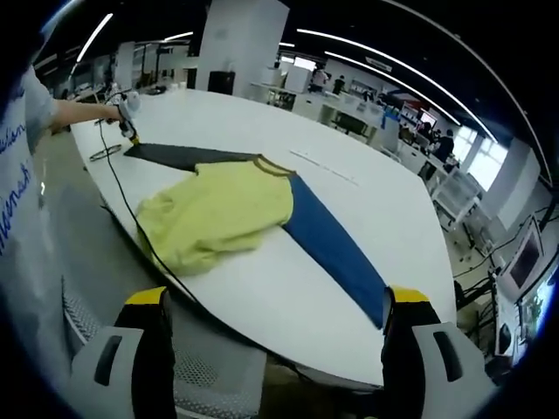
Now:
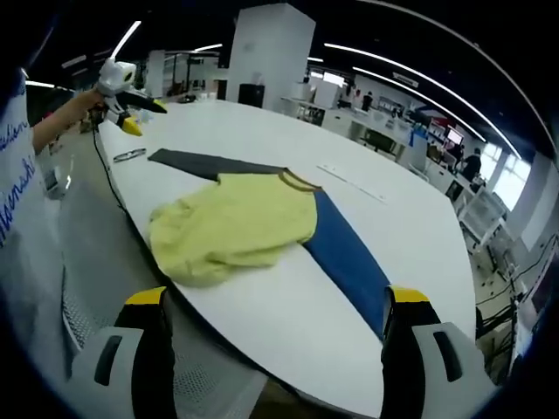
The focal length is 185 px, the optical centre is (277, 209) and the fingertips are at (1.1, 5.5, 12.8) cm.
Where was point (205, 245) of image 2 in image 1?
[191, 235]
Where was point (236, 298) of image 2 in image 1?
[226, 282]
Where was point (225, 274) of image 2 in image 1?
[213, 260]
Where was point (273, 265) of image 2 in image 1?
[256, 248]
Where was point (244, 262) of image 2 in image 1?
[229, 247]
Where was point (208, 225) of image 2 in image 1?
[191, 216]
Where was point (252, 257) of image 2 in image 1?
[237, 243]
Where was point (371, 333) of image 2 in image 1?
[356, 306]
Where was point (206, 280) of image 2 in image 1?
[196, 268]
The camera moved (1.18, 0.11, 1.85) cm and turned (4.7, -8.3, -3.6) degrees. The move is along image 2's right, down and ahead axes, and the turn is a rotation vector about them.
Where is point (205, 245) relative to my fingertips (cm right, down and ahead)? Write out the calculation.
Same point in image 1: (191, 235)
Lens distortion: too large to triangulate
Estimated depth ~ 30.3 cm
Right of the camera ~ -12.5 cm
Down from the camera ~ 6.3 cm
Offset = (right, down, depth) - fingertips = (-12.5, 6.3, 30.3) - (1.1, 5.5, 12.8) = (-13.6, 0.8, 17.5) cm
Between the fingers? no
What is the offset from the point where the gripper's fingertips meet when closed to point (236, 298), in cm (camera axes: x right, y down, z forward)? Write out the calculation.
Same point in image 1: (226, 282)
Lens distortion: too large to triangulate
Estimated depth ~ 25.1 cm
Right of the camera ~ -6.1 cm
Down from the camera ~ 13.3 cm
Offset = (right, down, depth) - fingertips = (-6.1, 13.3, 25.1) - (1.1, 5.5, 12.8) = (-7.2, 7.8, 12.3) cm
Between the fingers? no
